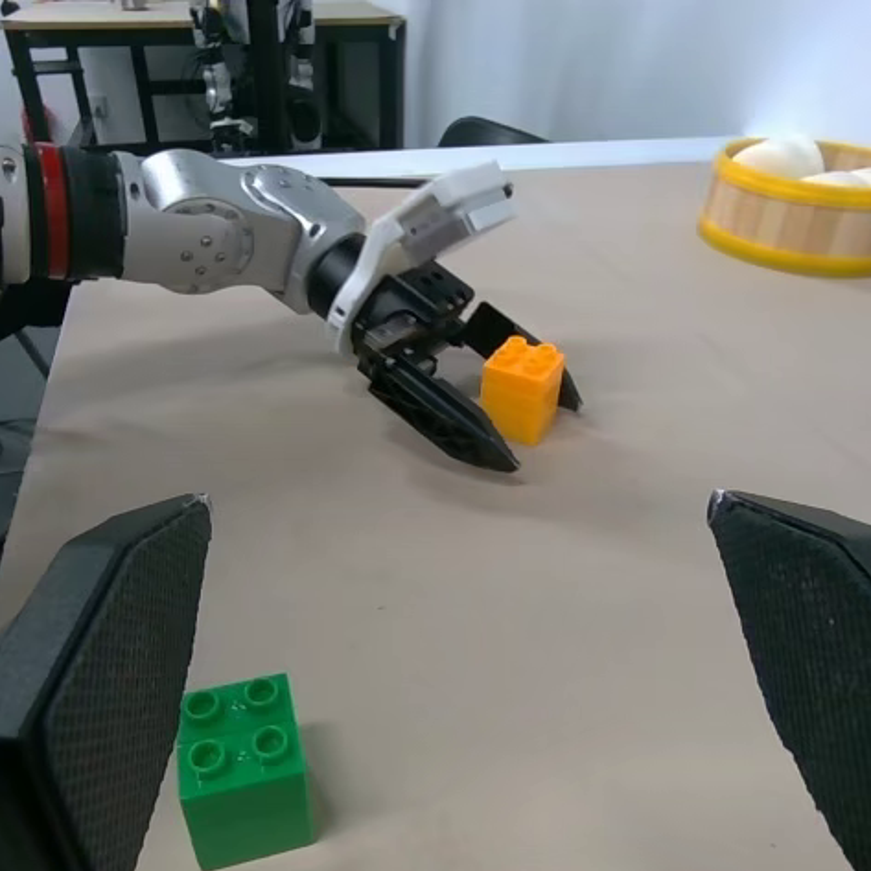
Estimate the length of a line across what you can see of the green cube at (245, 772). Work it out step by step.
True size ≈ 3.0 cm
Edge pixels: (178, 786), (304, 760)
Size in pixels = sqrt((304 - 178)^2 + (786 - 760)^2) = 129 px
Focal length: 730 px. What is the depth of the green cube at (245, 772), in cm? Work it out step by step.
Distance from the camera = focal length * true size / size in pixels = 730 * 3.0 / 129 = 17.0 cm
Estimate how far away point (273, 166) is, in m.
0.379
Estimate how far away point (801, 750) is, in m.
0.081
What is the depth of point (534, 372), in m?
0.335
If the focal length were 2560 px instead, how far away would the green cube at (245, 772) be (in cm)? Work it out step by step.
Distance from the camera = focal length * true size / size in pixels = 2560 * 3.0 / 129 = 59.5 cm
